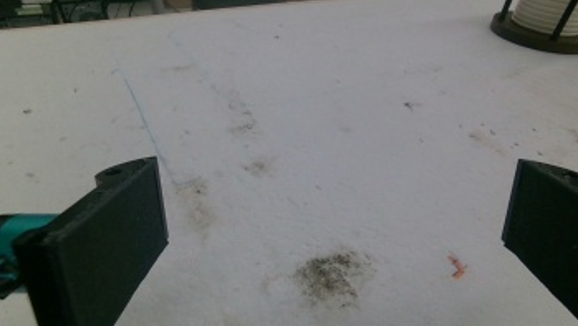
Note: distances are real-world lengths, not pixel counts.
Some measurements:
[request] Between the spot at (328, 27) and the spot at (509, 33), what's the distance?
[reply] Approximately 19.6 cm
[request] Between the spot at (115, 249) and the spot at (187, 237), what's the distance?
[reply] Approximately 8.7 cm
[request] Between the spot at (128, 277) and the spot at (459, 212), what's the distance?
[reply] Approximately 15.5 cm
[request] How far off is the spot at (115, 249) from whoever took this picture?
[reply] Approximately 7.3 cm
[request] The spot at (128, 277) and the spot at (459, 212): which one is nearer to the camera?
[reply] The spot at (128, 277)
